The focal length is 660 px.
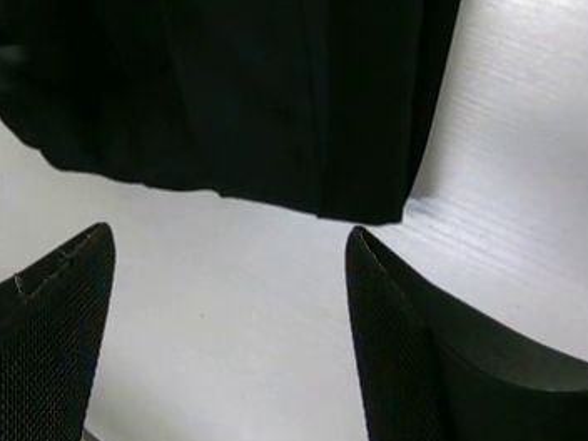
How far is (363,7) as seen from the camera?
0.799 ft

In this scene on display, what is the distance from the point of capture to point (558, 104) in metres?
0.25

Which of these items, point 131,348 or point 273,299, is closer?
point 273,299

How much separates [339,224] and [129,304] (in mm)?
182

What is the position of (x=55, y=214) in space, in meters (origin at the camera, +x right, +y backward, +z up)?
(-0.167, -0.452, 0.004)

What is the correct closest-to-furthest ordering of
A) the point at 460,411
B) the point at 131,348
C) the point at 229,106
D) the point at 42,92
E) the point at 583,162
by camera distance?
the point at 460,411, the point at 583,162, the point at 229,106, the point at 42,92, the point at 131,348

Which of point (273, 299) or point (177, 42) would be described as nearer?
point (177, 42)

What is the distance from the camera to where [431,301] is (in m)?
0.10

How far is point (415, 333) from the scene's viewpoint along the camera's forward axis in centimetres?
8.9

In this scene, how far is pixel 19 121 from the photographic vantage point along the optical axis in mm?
352

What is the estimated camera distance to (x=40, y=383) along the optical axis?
3.92 inches

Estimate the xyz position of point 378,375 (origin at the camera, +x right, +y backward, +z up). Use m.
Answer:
(0.014, -0.112, -0.025)

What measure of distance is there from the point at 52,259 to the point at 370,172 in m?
0.18

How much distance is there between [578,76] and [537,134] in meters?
0.03

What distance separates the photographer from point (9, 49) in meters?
0.24

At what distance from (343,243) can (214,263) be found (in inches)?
3.49

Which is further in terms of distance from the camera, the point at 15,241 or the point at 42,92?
the point at 15,241

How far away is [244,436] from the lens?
41.3cm

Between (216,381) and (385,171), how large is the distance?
0.665 feet

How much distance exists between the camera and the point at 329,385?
1.185 ft

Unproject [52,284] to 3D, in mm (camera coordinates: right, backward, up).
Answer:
(-39, -104, -10)

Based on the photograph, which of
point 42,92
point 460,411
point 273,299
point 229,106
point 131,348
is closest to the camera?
point 460,411

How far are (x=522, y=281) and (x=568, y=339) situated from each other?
0.03 meters
